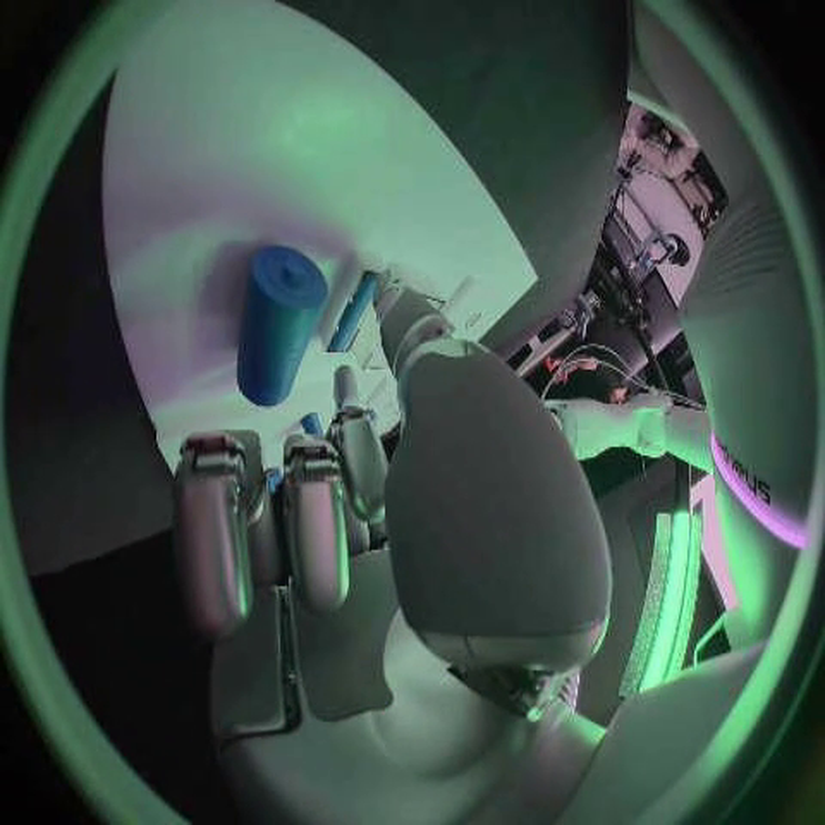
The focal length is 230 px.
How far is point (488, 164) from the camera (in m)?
0.103
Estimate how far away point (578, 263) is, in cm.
33.0
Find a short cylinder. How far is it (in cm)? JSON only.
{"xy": [275, 320], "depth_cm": 7.8}
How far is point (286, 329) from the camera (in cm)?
8.3
